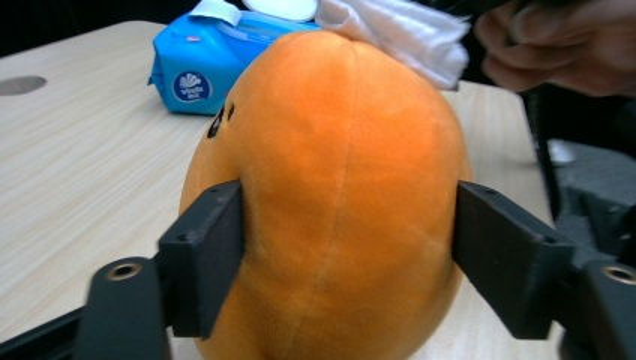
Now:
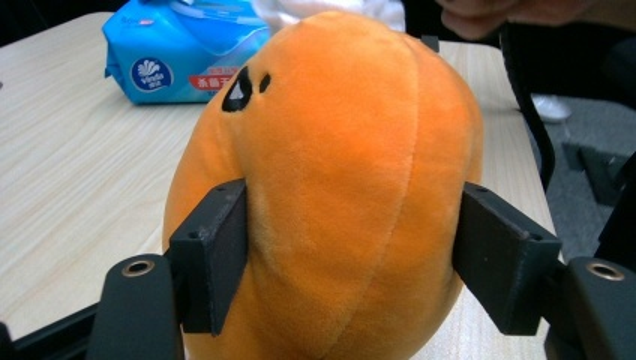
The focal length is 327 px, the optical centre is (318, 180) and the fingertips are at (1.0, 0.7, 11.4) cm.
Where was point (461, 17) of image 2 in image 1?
[506, 66]
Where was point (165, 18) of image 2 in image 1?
[211, 37]
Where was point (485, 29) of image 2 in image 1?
[528, 85]
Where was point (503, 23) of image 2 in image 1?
[542, 83]
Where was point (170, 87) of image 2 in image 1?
[207, 100]
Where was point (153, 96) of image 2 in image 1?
[190, 107]
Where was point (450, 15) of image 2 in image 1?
[495, 63]
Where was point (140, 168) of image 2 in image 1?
[175, 173]
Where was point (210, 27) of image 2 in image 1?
[252, 49]
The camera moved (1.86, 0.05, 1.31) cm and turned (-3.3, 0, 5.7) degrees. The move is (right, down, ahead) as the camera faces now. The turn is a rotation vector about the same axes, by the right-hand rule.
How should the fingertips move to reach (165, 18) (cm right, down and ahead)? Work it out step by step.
Match in image 1: (211, 37)
Lens distortion: small
Corrected for the turn = (211, 37) rotated by (3.3, 0, -5.7) degrees = (193, 26)
Disparity in x = 193 - 165 = 28 px
Pixels from centre = 193 - 318 = -125 px
Depth = (focal length * move right - pixels from centre * move ahead) / disparity = (327 * 1.86 - (-125) * 1.31) / 28 = (608.22 - (-163.75)) / 28 = 771.97 / 28 = 27.6 cm
Right of the camera ≈ -13.0 cm
Down from the camera ≈ -13.8 cm
From the fingertips = (right, down, depth) - fingertips = (-13.0, -13.8, 27.6) - (1.0, 0.7, 11.4) = (-14.0, -14.5, 16.2) cm
If I closed now, would that point be between the fingertips? no
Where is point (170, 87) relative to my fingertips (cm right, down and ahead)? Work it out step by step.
Match in image 1: (207, 100)
Lens distortion: small
Corrected for the turn = (207, 100) rotated by (3.3, 0, -5.7) degrees = (197, 91)
Disparity in x = 197 - 170 = 27 px
Pixels from centre = 197 - 318 = -121 px
Depth = (focal length * move right - pixels from centre * move ahead) / disparity = (327 * 1.86 - (-121) * 1.31) / 27 = (608.22 - (-158.51)) / 27 = 766.73 / 27 = 28.4 cm
Right of the camera = (x - centre x) * depth / focal length = (170 - 318) * 28.4 / 327 = -12.9 cm
Down from the camera = (y - centre y) * depth / focal length = (87 - 180) * 28.4 / 327 = -8.1 cm
From the fingertips = (right, down, depth) - fingertips = (-12.9, -8.1, 28.4) - (1.0, 0.7, 11.4) = (-13.9, -8.8, 17.0) cm
If I closed now, would that point be between the fingertips? no
